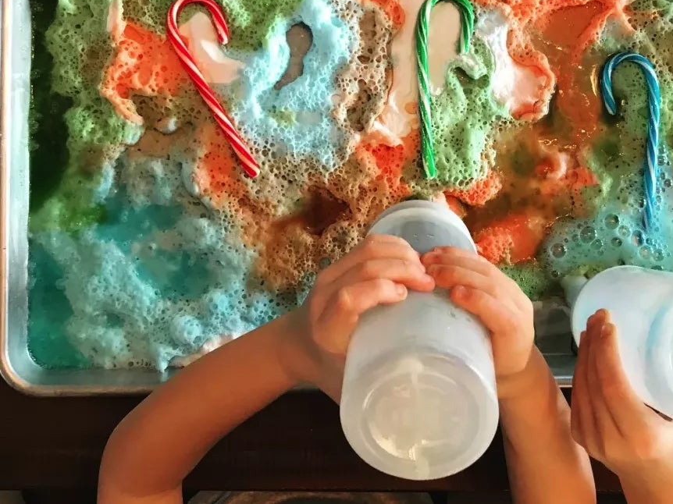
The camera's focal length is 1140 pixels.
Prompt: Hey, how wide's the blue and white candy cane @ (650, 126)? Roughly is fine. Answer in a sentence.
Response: In reality, the blue and white candy cane @ (650, 126) is 30 millimeters wide.

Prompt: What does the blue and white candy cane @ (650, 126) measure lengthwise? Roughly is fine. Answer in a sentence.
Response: The longest visible dimension of the blue and white candy cane @ (650, 126) is 111 millimeters.

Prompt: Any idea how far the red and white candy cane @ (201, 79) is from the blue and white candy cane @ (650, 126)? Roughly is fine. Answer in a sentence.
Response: Measured in 3D, the distance from the red and white candy cane @ (201, 79) to the blue and white candy cane @ (650, 126) is 280 millimeters.

